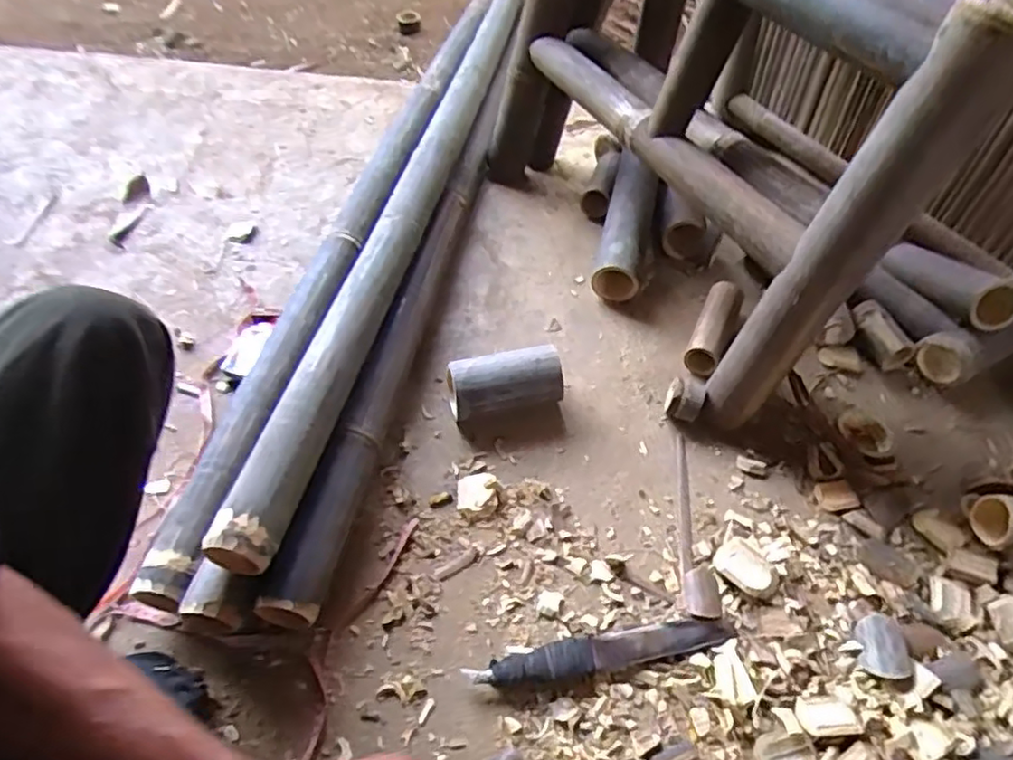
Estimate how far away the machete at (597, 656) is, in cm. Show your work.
Edge pixels: (468, 678), (734, 628)
Real size ≈ 28.2 cm
Size in the image = √((734 − 468)² + (678 − 628)²) = 271 px
Focal length ≈ 630 px
Distance = focal length × real size / size in the image = 630 × 28.2 / 271 = 65.6 cm
